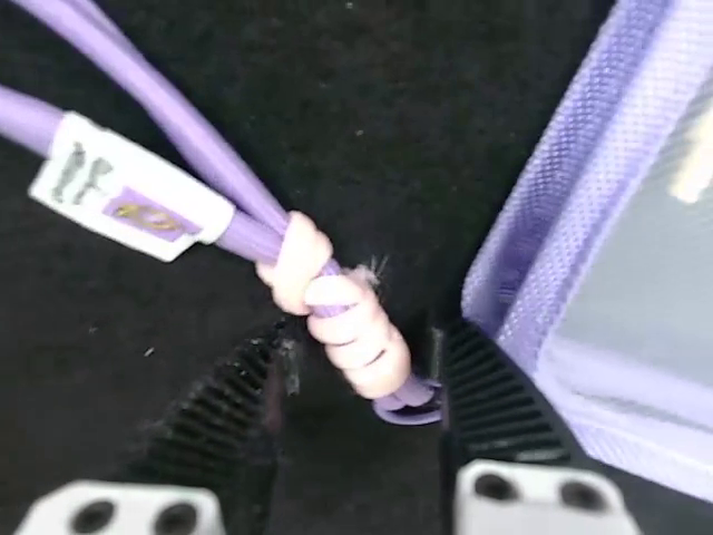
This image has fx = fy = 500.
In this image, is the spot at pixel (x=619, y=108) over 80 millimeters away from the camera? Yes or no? yes
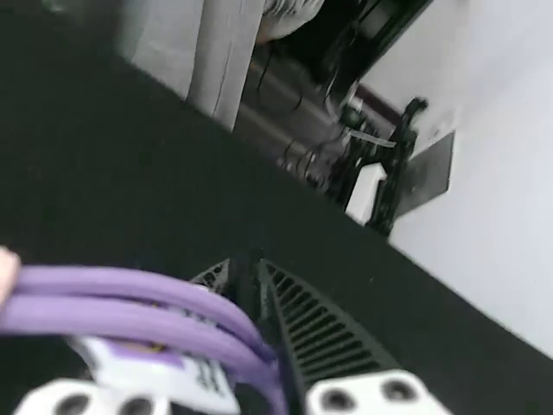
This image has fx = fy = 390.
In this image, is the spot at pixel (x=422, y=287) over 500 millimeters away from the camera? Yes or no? no
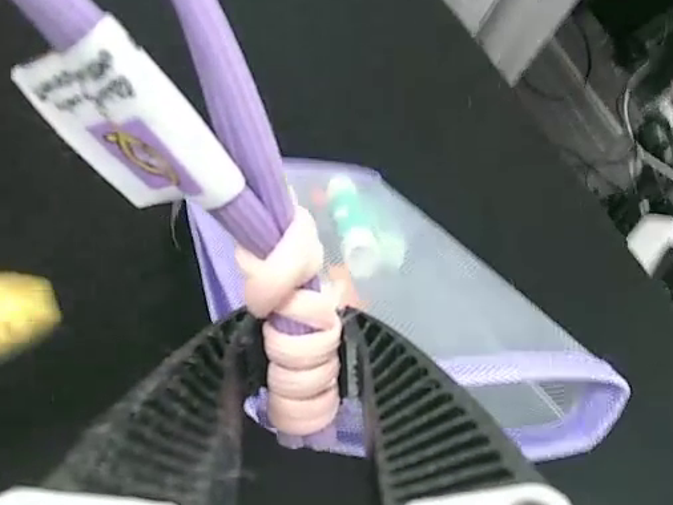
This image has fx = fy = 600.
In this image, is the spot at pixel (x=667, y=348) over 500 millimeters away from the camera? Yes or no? no
